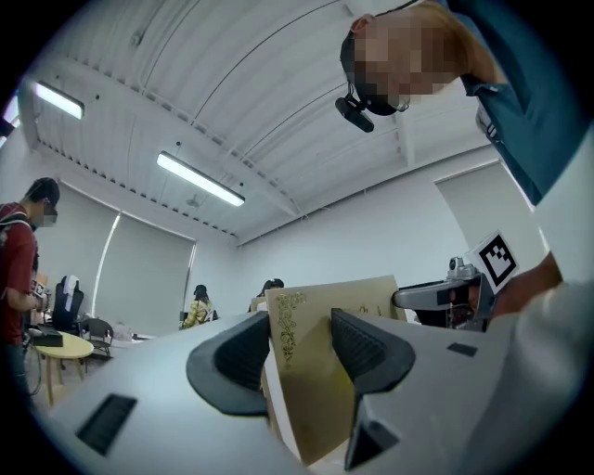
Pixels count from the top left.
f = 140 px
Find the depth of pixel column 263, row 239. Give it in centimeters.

Around 302.5 cm

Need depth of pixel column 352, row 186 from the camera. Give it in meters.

Around 1.907 m

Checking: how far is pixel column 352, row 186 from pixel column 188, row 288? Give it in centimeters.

Around 349.7 cm

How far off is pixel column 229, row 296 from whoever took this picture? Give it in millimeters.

Around 2929 mm

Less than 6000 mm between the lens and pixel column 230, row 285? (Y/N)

Y

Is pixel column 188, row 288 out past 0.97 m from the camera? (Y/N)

Y

